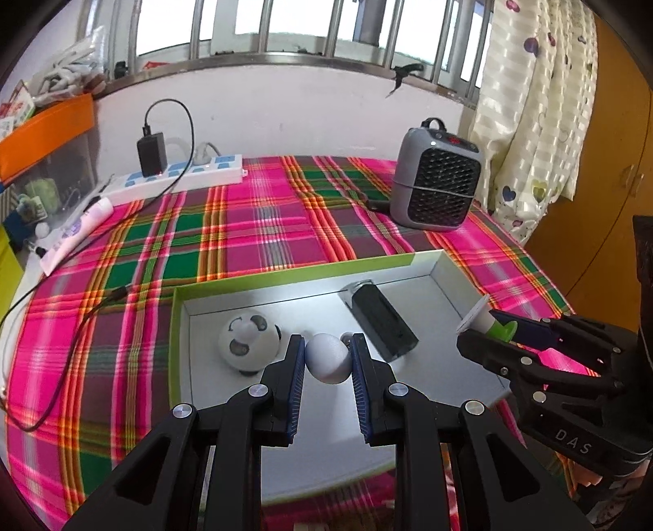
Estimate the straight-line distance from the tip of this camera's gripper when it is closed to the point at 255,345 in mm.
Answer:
56

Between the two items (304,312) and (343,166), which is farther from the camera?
(343,166)

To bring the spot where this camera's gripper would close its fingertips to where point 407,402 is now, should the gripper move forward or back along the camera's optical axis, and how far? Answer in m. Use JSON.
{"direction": "back", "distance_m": 0.059}

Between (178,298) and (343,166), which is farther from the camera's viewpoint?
(343,166)

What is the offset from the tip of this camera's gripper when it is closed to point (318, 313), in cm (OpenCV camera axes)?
(-0.7, -0.6, 7.2)

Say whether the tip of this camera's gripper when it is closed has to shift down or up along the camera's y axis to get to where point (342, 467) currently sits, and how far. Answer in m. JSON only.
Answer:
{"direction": "down", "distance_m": 0.081}

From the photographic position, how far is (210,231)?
26.1 cm

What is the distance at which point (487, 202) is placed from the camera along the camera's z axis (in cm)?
64.9

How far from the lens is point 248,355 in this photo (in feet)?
0.509

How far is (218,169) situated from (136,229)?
0.503 feet

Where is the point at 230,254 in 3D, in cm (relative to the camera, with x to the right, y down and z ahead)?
(-9.6, -2.3, 23.8)

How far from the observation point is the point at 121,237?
0.782 ft

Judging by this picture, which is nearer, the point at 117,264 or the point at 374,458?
the point at 374,458

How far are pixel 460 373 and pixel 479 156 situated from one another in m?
0.252

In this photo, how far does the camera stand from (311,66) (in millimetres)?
375

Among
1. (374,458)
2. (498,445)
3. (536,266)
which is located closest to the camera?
(498,445)

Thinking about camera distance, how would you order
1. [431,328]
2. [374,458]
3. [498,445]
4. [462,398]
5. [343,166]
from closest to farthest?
[498,445] → [374,458] → [462,398] → [431,328] → [343,166]

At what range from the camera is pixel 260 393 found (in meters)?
0.076

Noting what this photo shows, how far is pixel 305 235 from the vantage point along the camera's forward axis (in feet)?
0.902

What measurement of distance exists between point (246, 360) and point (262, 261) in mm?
110

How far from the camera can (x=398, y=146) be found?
21.85 inches

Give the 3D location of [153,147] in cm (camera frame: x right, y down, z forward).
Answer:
(-26.4, -19.8, 27.8)

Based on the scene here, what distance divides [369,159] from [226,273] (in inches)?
17.09

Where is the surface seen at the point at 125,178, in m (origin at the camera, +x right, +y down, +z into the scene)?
(-0.345, -0.170, 0.305)

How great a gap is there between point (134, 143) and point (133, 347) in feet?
1.535

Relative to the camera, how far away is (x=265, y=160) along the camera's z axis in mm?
435

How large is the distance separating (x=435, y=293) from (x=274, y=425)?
0.210 metres
